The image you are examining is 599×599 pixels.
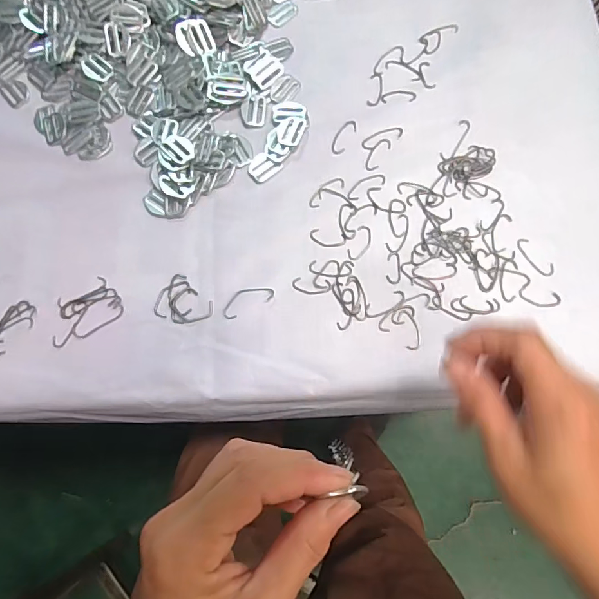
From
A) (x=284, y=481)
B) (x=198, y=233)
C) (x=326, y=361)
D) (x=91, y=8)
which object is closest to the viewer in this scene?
(x=284, y=481)

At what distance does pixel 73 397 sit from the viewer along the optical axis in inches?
14.37

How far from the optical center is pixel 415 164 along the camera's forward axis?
0.394 metres

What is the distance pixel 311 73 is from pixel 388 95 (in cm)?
7.9

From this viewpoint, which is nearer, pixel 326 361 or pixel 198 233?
pixel 326 361

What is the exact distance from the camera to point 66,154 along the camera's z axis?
0.408 meters

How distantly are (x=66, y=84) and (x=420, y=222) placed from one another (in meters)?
0.375

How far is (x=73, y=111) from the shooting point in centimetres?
41.6

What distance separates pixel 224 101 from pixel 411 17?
0.214m

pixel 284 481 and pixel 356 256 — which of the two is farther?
pixel 356 256

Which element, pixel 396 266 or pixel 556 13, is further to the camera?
pixel 556 13

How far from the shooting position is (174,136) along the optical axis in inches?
15.71

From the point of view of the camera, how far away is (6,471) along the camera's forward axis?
1.113 metres

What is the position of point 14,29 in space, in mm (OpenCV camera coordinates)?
(-289, -273, 435)

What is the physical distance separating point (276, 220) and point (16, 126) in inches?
10.83

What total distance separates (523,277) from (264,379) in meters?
0.232

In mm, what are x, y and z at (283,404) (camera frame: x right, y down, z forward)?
(-13, 86, 351)

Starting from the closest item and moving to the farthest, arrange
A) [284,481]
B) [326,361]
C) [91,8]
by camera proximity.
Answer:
[284,481]
[326,361]
[91,8]

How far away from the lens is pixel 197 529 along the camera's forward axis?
0.161 meters

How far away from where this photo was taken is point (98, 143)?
1.341 ft

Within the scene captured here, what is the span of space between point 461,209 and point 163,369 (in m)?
0.291

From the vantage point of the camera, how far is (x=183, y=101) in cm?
40.9

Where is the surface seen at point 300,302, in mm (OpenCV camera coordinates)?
(1, 2, 363)
